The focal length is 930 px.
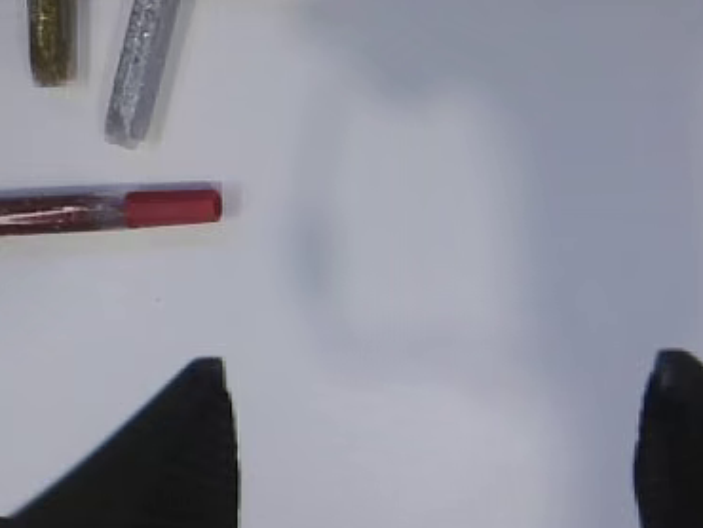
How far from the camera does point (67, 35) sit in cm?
35.5

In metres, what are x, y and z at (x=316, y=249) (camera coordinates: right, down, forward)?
(-0.013, -0.006, 0.357)

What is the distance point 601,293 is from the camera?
34.5 cm

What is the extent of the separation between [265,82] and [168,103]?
3.8cm

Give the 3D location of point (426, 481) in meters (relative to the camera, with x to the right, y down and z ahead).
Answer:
(0.029, 0.082, 0.362)

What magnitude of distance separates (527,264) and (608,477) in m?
0.086

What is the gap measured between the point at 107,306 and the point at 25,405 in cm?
4.9

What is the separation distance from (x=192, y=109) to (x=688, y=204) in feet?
0.623

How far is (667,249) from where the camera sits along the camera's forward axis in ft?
1.115

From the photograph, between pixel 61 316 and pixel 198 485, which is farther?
pixel 61 316

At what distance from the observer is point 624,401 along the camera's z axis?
13.72 inches

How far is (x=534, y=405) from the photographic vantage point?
1.158ft

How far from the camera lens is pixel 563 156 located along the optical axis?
1.118 ft

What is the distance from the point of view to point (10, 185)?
1.211ft

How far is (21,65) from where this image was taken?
0.364m

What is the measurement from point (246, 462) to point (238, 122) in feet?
0.424

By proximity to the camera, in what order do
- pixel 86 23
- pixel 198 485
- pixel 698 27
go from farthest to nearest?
pixel 86 23 → pixel 698 27 → pixel 198 485

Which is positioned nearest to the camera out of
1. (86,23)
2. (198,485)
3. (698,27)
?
(198,485)

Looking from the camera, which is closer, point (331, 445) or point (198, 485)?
point (198, 485)

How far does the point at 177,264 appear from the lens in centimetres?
36.4

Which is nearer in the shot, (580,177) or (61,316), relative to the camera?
(580,177)

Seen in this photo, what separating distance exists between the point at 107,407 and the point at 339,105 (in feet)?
0.476

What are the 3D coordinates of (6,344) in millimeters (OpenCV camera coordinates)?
(-130, 30, 376)
